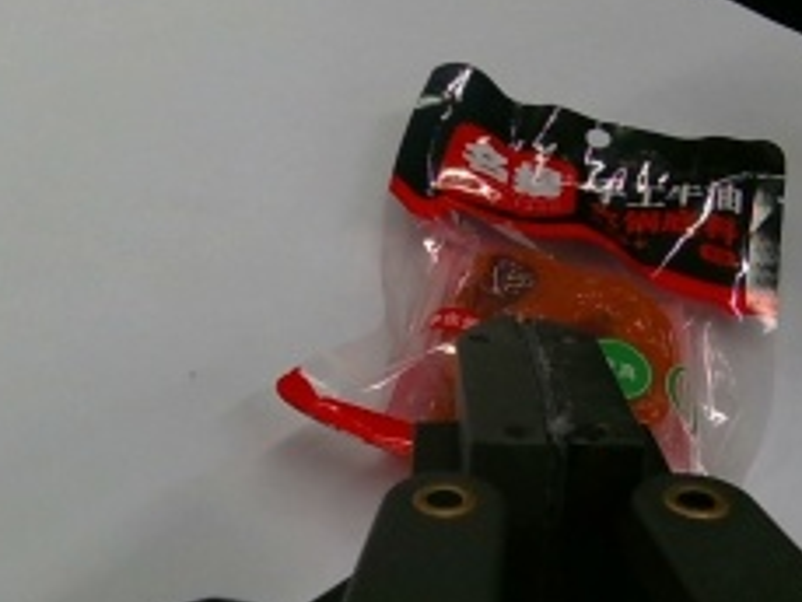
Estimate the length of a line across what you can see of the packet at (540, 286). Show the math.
Actual size ≈ 11.2 cm
Edges: (385, 247), (765, 344)
Size in pixels = sqrt((765 - 385)^2 + (344 - 247)^2) = 392 px
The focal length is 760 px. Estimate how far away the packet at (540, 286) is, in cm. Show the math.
Depth = focal length * actual size / size in pixels = 760 * 11.2 / 392 = 21.7 cm
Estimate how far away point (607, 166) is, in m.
0.243
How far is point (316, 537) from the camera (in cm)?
16.0
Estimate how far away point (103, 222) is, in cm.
21.0
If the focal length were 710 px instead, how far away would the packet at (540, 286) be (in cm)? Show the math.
Depth = focal length * actual size / size in pixels = 710 * 11.2 / 392 = 20.3 cm
